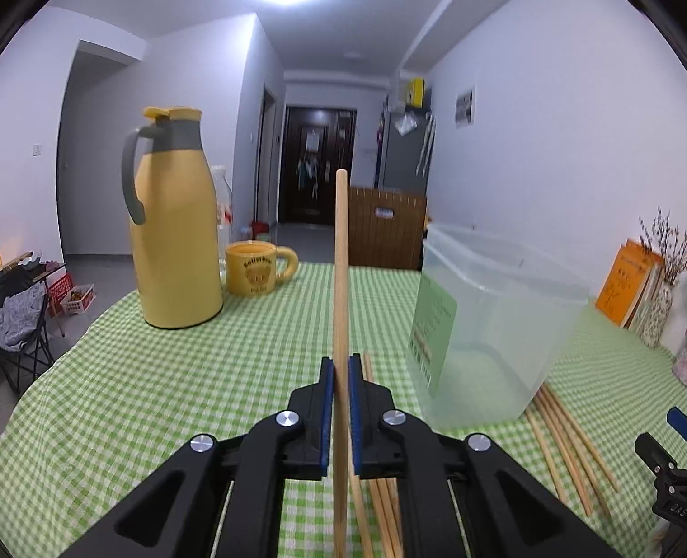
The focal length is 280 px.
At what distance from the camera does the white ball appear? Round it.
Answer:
Not visible
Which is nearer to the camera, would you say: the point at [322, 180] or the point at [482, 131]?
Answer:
The point at [482, 131]
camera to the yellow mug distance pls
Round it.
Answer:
Roughly 47 centimeters
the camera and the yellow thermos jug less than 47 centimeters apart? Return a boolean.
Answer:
True
